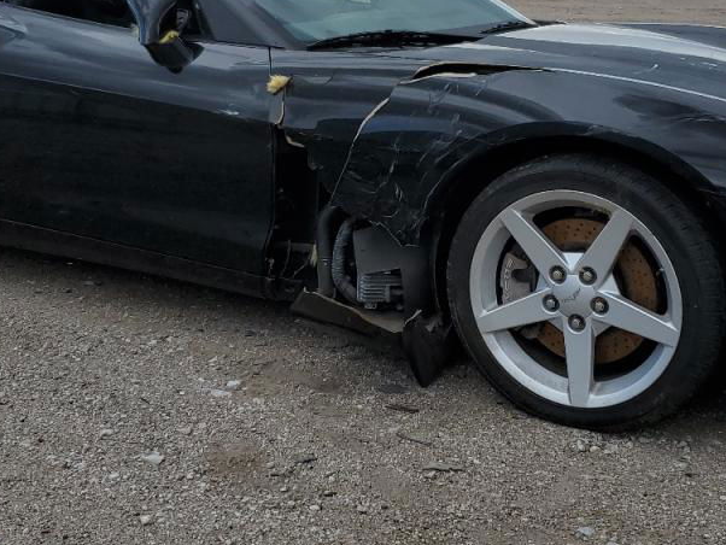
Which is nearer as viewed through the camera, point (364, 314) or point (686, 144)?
point (686, 144)

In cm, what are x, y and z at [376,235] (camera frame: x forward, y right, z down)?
(368, 4, -11)

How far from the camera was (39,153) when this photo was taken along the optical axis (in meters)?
4.18

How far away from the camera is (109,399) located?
12.1 ft

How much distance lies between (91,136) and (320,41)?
2.69 feet

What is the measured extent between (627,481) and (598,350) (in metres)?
0.39

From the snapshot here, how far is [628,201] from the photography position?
3.17 meters

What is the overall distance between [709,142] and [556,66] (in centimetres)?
54

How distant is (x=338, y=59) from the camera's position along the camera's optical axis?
371 cm

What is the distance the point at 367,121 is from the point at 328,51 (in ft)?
1.24

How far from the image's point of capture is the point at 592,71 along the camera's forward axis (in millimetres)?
3414

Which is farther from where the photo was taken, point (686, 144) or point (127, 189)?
point (127, 189)

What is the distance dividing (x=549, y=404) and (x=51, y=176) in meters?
1.85

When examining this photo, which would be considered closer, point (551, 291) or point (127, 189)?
point (551, 291)

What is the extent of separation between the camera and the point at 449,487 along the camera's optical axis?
314cm

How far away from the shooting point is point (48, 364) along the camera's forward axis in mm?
3944

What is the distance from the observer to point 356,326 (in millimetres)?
3713

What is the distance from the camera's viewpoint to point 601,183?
3212 mm

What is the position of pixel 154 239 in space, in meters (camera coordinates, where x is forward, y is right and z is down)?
(4.01, -0.66, -0.11)

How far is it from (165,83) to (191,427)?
1087mm

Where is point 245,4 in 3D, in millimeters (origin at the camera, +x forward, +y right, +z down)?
(3918, -372, -848)
